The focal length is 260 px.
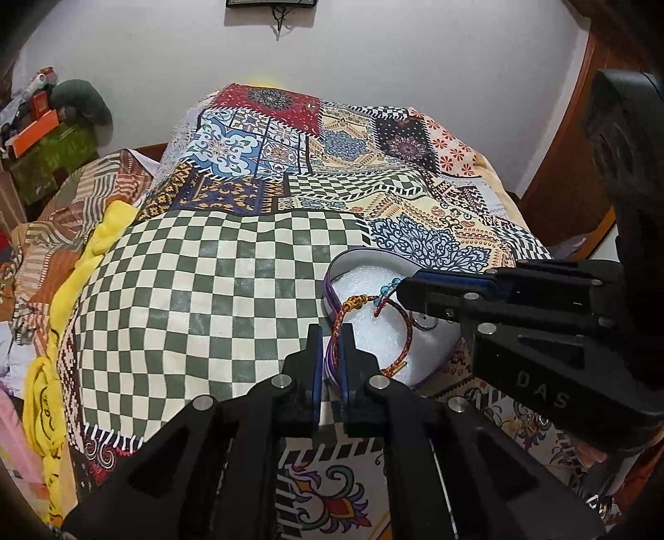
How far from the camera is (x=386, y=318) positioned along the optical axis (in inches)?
6.26

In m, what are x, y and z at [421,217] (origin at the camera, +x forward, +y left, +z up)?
(0.278, -0.102, 0.058)

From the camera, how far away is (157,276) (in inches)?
5.89

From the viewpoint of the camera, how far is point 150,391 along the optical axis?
4.35 inches

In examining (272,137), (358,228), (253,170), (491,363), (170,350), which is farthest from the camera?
(272,137)

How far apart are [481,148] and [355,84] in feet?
3.307

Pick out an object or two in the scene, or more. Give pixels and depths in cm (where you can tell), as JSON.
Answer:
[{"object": "red-and-gold braided bracelet", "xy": [409, 332]}, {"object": "heart-shaped box", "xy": [332, 274], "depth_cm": 16.9}, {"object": "patchwork bedspread", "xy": [199, 299], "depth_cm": 15.5}]

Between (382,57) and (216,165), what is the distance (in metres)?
1.182

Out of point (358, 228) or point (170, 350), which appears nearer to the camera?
point (170, 350)

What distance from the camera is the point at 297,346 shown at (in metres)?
0.162

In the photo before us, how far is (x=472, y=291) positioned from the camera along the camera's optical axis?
0.108m

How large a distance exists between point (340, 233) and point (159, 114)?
1.394 m

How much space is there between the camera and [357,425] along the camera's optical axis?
0.065 m

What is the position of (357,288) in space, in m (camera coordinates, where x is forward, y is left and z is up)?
(0.174, -0.017, -0.014)

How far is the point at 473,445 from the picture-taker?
0.046m

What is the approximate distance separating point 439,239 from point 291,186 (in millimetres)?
198

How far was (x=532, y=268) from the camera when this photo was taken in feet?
0.379

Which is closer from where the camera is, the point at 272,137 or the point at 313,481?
the point at 313,481
